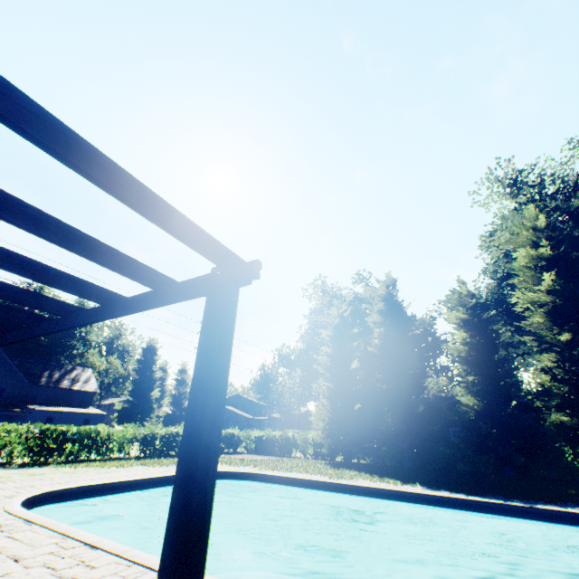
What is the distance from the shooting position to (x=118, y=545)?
512 centimetres

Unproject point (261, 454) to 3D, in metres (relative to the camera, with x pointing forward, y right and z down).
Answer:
(25.38, -2.42, 14.47)

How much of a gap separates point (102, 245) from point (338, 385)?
22.6m

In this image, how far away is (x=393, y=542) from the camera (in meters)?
10.9

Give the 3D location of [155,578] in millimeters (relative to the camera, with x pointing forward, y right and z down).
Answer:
(4141, -1922, 4134)

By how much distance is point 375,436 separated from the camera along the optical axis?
19031 millimetres

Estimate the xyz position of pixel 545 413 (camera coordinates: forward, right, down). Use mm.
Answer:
(16172, 14277, 6949)

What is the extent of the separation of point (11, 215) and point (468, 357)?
21.8 meters

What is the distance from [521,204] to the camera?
26641 millimetres

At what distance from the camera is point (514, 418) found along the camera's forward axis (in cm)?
1616

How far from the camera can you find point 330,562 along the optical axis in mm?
11555

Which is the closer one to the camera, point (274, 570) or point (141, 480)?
point (274, 570)

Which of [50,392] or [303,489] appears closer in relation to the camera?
[303,489]

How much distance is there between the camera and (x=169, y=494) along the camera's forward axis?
12.6 m

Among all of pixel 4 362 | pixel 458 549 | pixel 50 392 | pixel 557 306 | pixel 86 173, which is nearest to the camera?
pixel 86 173

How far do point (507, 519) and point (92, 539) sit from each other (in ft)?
39.7

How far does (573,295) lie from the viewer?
1684cm

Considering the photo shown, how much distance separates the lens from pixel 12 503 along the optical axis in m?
7.43

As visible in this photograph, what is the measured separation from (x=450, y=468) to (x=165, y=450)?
19.6 meters

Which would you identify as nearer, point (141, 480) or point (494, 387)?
point (141, 480)

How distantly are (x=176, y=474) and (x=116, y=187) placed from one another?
1558 mm

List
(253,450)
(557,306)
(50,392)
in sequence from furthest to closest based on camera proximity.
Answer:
(50,392), (253,450), (557,306)

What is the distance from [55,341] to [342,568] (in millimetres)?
63912
